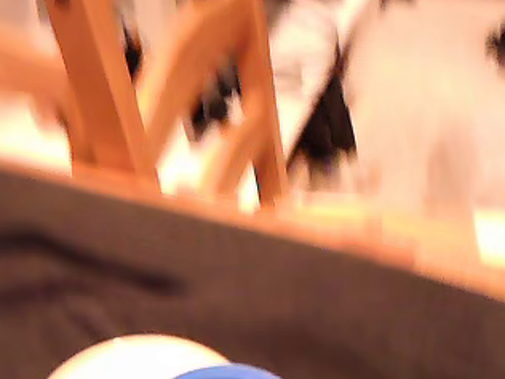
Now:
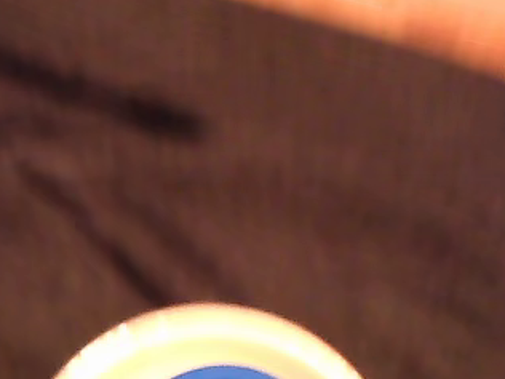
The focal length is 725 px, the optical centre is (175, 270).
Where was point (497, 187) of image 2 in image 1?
[398, 333]
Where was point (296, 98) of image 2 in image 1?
[258, 277]
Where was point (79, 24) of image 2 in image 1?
[117, 235]
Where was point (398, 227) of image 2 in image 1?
[324, 355]
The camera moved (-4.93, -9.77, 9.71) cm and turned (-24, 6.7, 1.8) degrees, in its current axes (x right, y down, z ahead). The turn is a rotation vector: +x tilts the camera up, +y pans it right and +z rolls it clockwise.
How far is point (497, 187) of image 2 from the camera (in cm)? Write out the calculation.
In image 1: (398, 333)
Lens distortion: small
Without the rotation = (398, 333) rotated by (24, -6.7, -1.8) degrees = (313, 16)
Parallax in x = 313 - 497 = -184 px
Pixels from centre = 313 - 175 = 138 px
Depth = (focal length * move right - pixels from centre * move ahead) / parallax = (725 * (-4.93) - 138 * 9.71) / (-184) = (-3574.25 - 1339.98) / (-184) = -4914.23 / (-184) = 26.7 cm
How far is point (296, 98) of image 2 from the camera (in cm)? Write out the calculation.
In image 1: (258, 277)
Lens distortion: small
Without the rotation = (258, 277) rotated by (24, -6.7, -1.8) degrees = (170, -45)
Parallax in y = -45 - 98 = -143 px
Pixels from centre = -45 - 270 = -315 px
Depth = (focal length * move down - pixels from centre * move ahead) / parallax = (725 * (-9.77) - (-315) * 9.71) / (-143) = (-7083.25 - (-3058.65)) / (-143) = -4024.6 / (-143) = 28.1 cm
